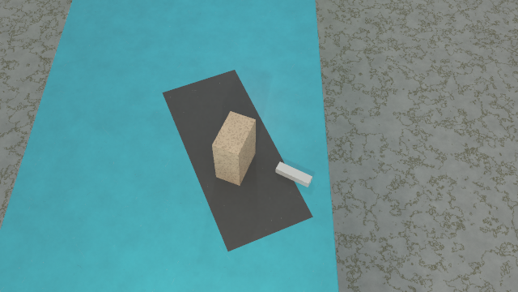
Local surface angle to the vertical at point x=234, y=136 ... 90 degrees
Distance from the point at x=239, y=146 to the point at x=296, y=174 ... 20 centimeters
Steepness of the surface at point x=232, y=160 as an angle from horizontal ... 90 degrees
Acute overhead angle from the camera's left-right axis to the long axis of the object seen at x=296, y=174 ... 28 degrees
